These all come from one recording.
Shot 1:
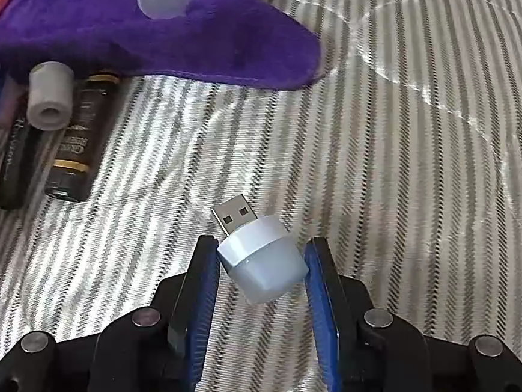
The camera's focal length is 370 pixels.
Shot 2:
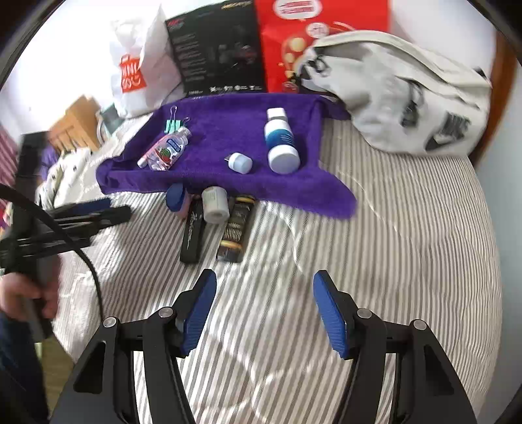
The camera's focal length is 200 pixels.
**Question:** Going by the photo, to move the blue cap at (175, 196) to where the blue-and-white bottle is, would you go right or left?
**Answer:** right

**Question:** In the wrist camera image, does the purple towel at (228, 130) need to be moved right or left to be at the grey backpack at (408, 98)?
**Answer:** right

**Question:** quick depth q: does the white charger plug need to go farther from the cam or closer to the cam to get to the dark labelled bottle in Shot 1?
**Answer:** farther

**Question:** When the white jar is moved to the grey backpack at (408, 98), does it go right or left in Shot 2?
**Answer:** right

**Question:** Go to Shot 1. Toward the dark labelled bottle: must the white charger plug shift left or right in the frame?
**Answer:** left

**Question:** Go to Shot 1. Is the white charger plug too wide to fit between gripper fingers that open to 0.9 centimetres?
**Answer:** yes

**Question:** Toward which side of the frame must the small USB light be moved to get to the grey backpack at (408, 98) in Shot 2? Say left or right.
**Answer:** right

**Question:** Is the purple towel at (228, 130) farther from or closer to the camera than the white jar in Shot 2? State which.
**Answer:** farther

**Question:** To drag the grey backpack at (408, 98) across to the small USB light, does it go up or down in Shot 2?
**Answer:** down

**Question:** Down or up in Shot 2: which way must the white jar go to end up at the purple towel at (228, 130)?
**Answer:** up

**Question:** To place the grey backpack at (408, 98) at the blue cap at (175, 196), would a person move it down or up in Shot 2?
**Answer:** down

